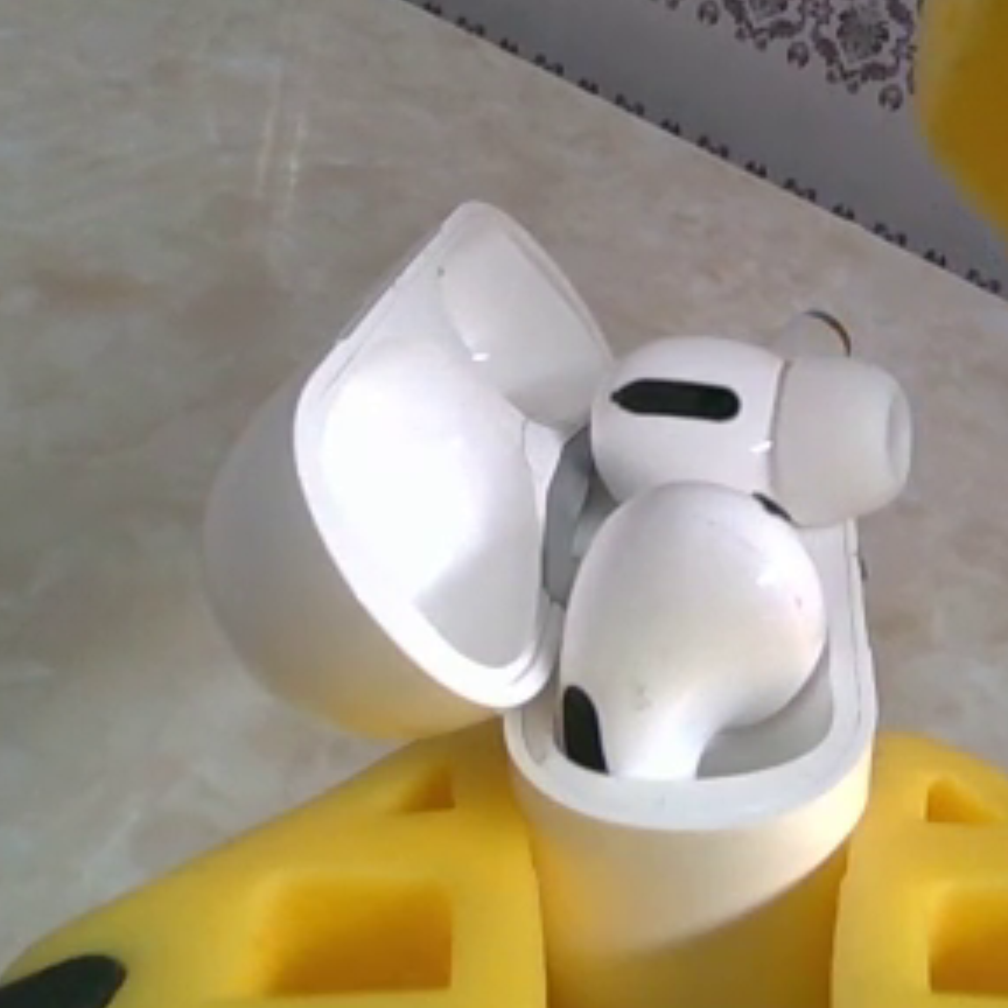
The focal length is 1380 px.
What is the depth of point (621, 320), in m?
0.582
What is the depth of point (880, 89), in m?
0.771
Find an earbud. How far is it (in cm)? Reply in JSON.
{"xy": [698, 617], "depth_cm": 7.5}
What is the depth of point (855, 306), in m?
0.653
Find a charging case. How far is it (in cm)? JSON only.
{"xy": [390, 512], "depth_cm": 7.8}
